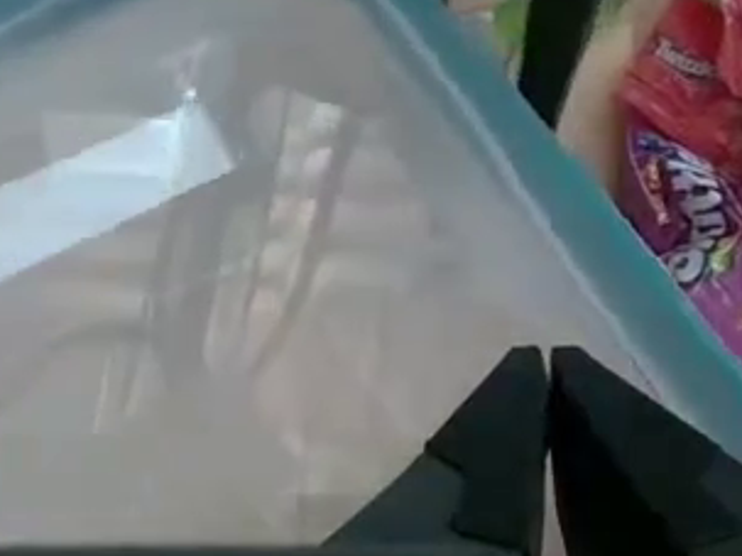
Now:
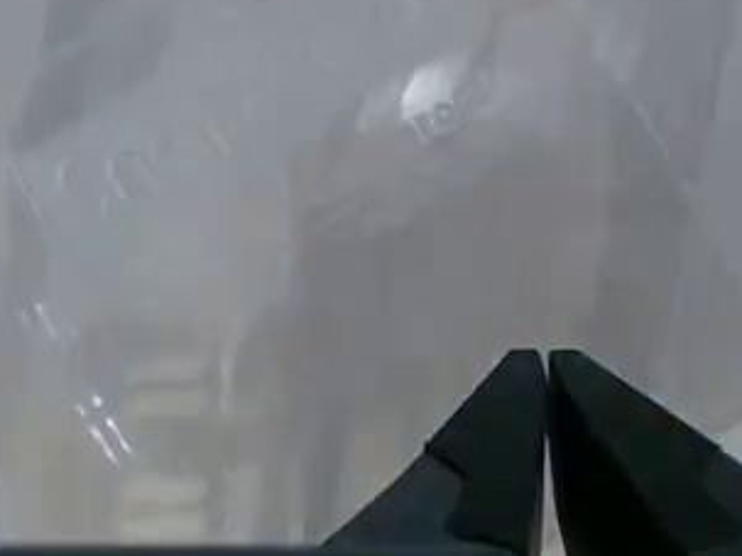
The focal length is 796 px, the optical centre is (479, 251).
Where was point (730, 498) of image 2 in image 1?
on the gripper
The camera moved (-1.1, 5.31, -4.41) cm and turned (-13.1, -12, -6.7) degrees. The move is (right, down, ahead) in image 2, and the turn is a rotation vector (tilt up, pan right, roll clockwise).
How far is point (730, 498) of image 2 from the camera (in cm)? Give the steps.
In image 1: it moves with the camera, so can't triangulate
Estimated depth: about 6.5 cm
